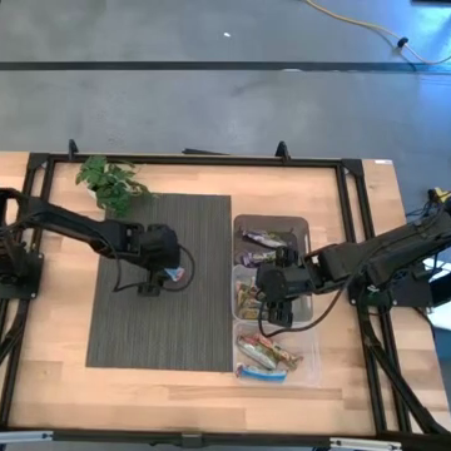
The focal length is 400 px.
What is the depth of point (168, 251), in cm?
86.0
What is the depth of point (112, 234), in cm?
82.4
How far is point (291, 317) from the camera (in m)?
0.87
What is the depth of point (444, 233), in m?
0.67
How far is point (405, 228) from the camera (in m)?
0.70
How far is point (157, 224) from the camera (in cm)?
100.8
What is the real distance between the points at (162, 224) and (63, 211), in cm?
30.5
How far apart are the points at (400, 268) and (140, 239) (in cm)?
56.8
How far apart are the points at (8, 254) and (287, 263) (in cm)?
61.5
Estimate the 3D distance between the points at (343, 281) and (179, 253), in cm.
37.1
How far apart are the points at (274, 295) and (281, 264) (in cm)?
15.0
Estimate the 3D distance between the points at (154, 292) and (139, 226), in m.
0.18
